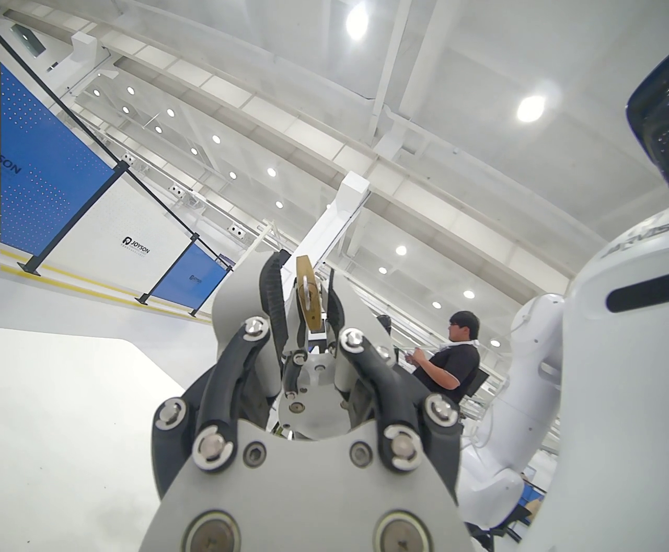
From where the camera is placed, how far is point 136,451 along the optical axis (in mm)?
356

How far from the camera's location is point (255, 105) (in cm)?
433.2

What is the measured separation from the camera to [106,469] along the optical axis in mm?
293

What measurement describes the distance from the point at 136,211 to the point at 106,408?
2.63m

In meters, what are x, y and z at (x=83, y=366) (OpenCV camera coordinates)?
(-0.433, 0.163, 0.438)

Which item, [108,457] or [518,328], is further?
[518,328]

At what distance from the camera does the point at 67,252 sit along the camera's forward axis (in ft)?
6.71

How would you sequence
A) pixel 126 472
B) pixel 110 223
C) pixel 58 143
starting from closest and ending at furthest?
pixel 126 472 < pixel 58 143 < pixel 110 223

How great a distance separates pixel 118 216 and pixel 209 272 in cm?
193.0

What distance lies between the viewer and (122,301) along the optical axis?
269.2cm

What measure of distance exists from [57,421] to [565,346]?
0.64 m

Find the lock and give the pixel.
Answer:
[307, 308]

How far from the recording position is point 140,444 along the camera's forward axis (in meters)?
0.37

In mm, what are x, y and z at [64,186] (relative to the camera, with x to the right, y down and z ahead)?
(-1897, -696, 1746)

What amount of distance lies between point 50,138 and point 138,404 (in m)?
2.13

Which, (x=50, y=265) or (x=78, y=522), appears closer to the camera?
(x=78, y=522)

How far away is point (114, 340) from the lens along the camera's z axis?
0.59 meters

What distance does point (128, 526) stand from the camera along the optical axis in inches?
9.74
